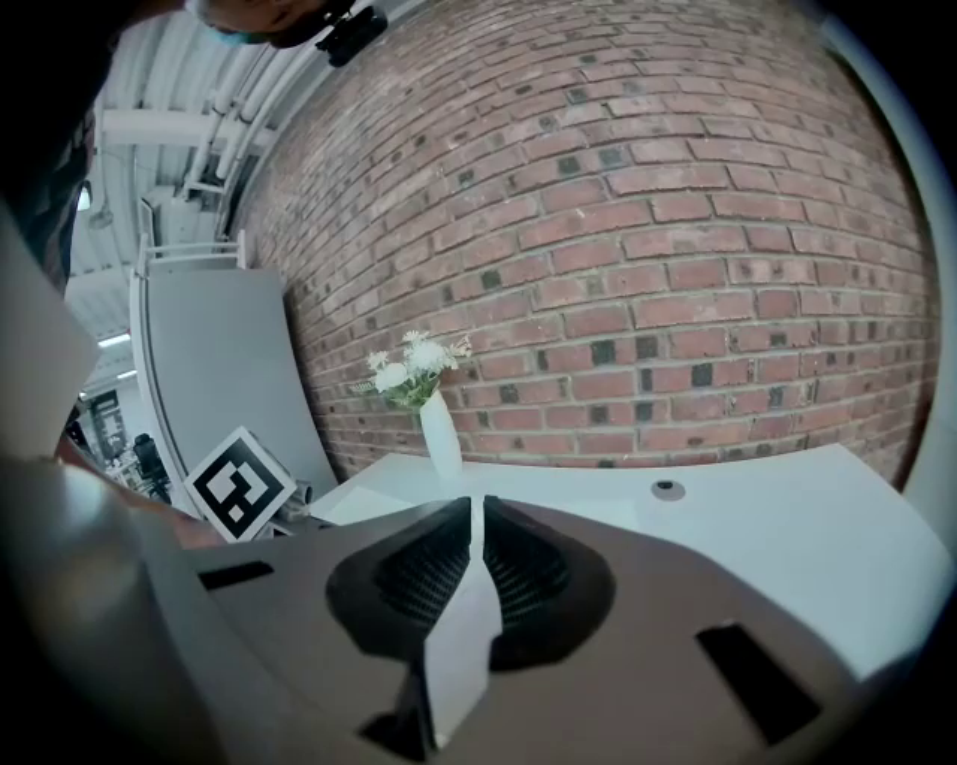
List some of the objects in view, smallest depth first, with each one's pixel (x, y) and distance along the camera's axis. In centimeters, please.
white flower bouquet: [410, 383]; 40.2 cm
white flower vase: [435, 419]; 47.0 cm

